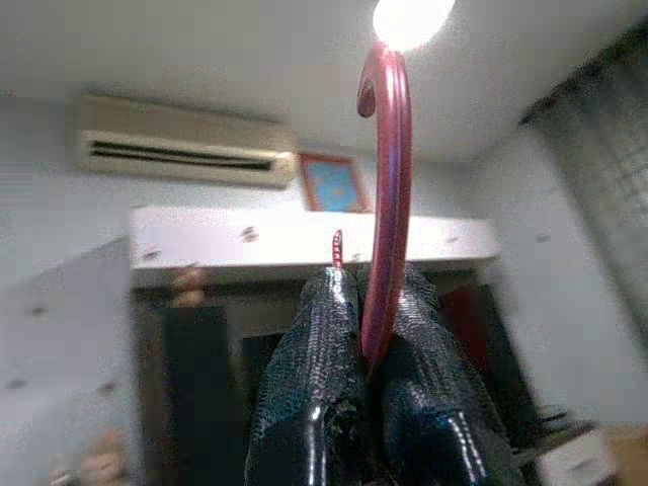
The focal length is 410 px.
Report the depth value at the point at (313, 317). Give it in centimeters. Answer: Around 6.7 cm.
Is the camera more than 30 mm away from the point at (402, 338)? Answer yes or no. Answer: yes
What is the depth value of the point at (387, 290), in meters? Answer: Its depth is about 0.062 m.
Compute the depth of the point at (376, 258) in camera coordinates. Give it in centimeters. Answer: Maybe 6.3 cm.
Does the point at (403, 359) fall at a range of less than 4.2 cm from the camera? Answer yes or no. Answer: no
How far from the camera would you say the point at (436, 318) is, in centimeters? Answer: Looks like 7.0 cm.
